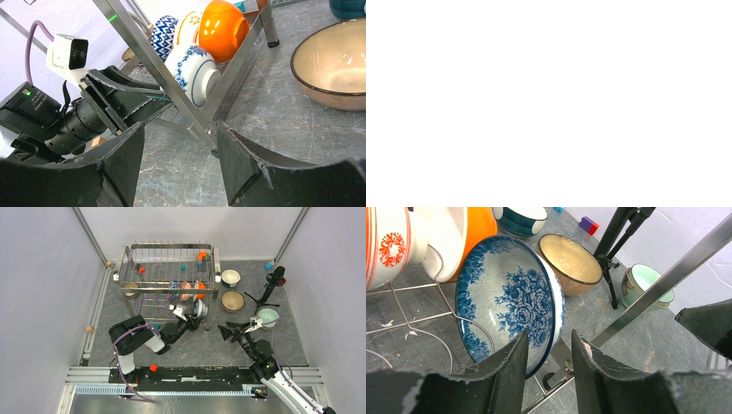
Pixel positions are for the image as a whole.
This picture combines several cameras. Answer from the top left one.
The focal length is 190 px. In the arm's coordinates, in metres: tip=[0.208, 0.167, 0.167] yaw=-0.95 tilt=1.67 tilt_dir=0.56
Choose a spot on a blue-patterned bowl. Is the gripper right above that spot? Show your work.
Blue-patterned bowl: at (164, 34)
Where the gripper would land: (241, 191)
Gap right in the image ≈ -0.061 m
Gap up in the image ≈ 0.305 m
Image right, in the arm's axes = (cos(yaw), sin(yaw)) = (cos(-0.95), sin(-0.95)) = (0.582, -0.813)
Image up, in the arm's axes = (-sin(yaw), cos(yaw)) = (0.813, 0.582)
Move = gap right × image right + gap up × image up = -0.061 × (0.582, -0.813) + 0.305 × (0.813, 0.582) = (0.212, 0.227) m
Goal = tip + move = (0.208, 0.167) + (0.212, 0.227) = (0.420, 0.394) m
Length of the move = √(0.212² + 0.227²) = 0.311 m
Lined up (within 0.02 m)? 0.311 ≥ 0.02, so no
